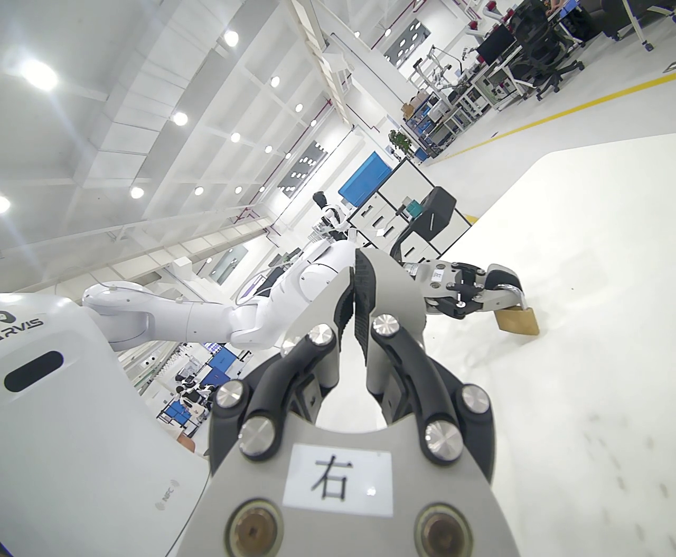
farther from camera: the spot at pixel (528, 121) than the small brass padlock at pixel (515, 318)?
Yes.
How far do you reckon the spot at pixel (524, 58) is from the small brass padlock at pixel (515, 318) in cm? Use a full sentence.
The straight-line distance between the spot at pixel (524, 58) and the small brass padlock at pixel (515, 318) is 443 cm.
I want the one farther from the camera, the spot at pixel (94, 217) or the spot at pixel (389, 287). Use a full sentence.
Of the spot at pixel (94, 217) and the spot at pixel (389, 287), the one sitting further away is the spot at pixel (94, 217).
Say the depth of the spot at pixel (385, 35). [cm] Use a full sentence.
From the lens, the spot at pixel (385, 35) is about 509 cm away.
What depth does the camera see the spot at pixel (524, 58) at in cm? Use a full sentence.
Measured from the camera, the spot at pixel (524, 58) is 311 cm away.
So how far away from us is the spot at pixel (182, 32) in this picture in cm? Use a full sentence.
The depth of the spot at pixel (182, 32) is 244 cm.
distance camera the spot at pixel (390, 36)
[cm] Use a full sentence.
The distance between the lens and the spot at pixel (390, 36) is 514 cm.
